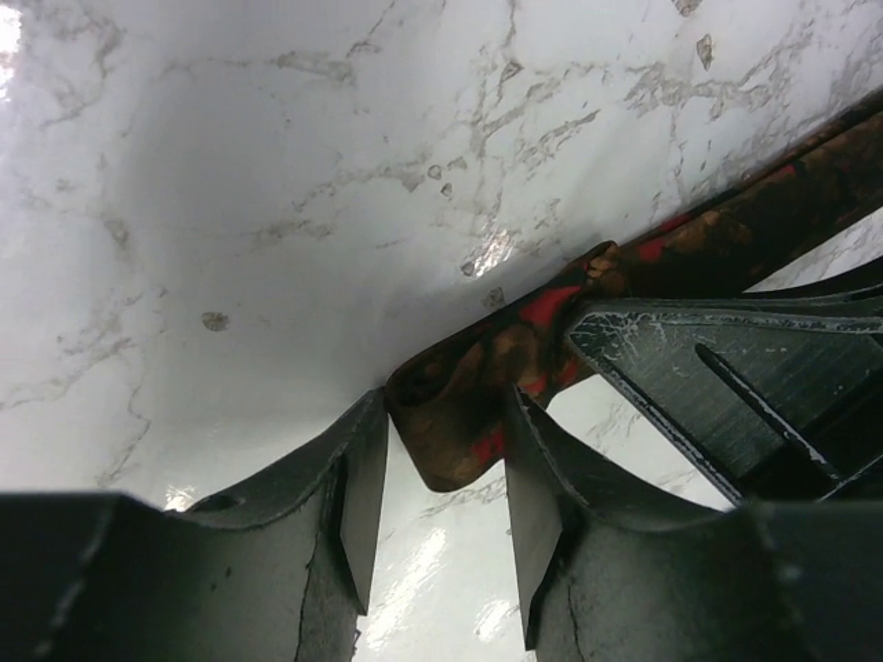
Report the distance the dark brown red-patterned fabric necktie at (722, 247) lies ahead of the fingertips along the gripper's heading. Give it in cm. Around 4.8cm.
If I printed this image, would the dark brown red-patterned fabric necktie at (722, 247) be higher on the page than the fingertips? Yes.
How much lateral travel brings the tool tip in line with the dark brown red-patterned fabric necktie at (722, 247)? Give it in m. 0.088m to the right.
